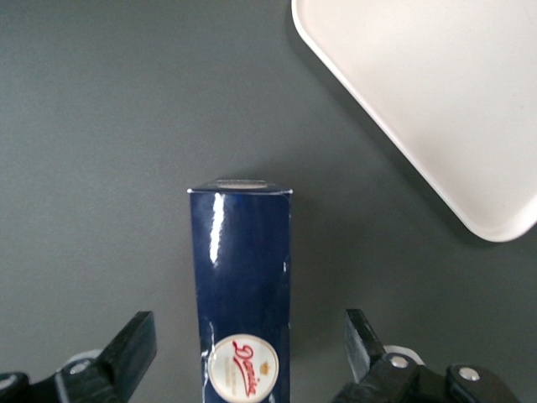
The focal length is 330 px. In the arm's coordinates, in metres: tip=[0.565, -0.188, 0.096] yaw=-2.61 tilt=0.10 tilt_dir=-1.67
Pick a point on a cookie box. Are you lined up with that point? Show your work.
Cookie box: pixel (242, 285)
Going straight down, the gripper lands at: (246, 310)
Gap right in the image ≈ -0.002 m
Gap up in the image ≈ 0.023 m
Image right, in the arm's axes = (cos(yaw), sin(yaw)) = (cos(-2.61), sin(-2.61)) = (-0.862, -0.507)
Image up, in the arm's axes = (-sin(yaw), cos(yaw)) = (0.507, -0.862)
Move = gap right * image right + gap up * image up = -0.002 * (-0.862, -0.507) + 0.023 * (0.507, -0.862) = (0.013, -0.019) m
New position = tip + move = (0.565, -0.188) + (0.013, -0.019) = (0.578, -0.207) m
Length of the move = sqrt(0.013^2 + (-0.019)^2) = 0.023 m
Lined up (within 0.02 m)? 0.023 >= 0.02, so no
